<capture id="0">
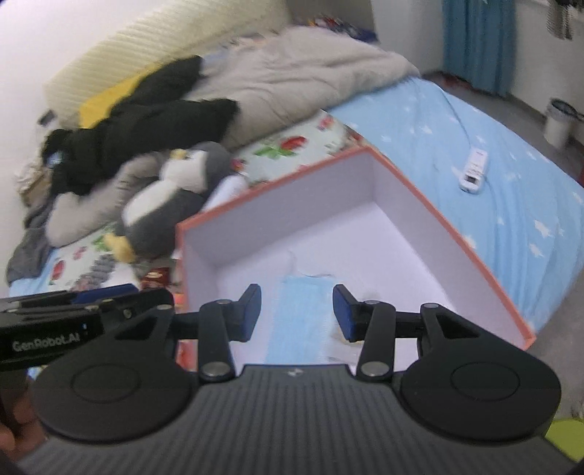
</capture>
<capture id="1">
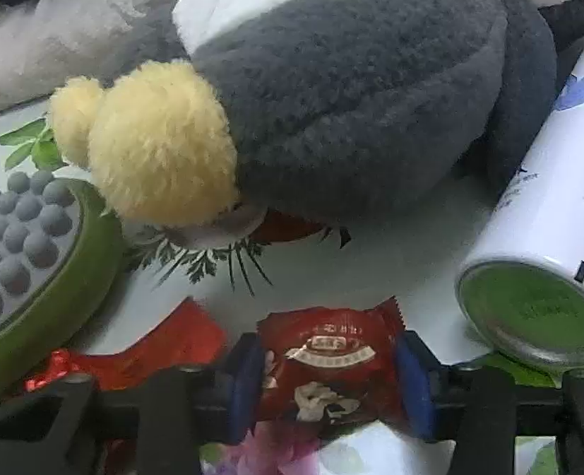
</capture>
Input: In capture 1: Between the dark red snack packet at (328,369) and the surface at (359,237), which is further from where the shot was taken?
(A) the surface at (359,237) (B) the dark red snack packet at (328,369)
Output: (A) the surface at (359,237)
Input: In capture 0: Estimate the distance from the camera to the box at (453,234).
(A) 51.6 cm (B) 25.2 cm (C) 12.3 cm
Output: (B) 25.2 cm
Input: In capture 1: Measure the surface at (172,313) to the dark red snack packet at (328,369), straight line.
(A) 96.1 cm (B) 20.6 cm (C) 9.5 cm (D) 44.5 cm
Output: (C) 9.5 cm
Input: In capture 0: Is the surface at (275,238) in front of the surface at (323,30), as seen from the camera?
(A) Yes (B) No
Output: (A) Yes
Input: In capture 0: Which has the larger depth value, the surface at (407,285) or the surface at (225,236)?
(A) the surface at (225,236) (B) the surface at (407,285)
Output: (A) the surface at (225,236)
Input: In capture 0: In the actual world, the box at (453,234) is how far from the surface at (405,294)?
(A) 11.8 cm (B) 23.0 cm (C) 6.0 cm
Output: (A) 11.8 cm
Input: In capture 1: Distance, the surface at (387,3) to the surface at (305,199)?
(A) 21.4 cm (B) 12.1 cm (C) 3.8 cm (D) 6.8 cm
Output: (D) 6.8 cm
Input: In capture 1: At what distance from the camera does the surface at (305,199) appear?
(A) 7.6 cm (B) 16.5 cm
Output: (B) 16.5 cm
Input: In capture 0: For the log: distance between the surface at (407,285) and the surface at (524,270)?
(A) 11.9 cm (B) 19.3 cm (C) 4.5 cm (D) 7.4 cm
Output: (B) 19.3 cm
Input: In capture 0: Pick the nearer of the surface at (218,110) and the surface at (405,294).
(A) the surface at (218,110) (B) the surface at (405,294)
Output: (B) the surface at (405,294)
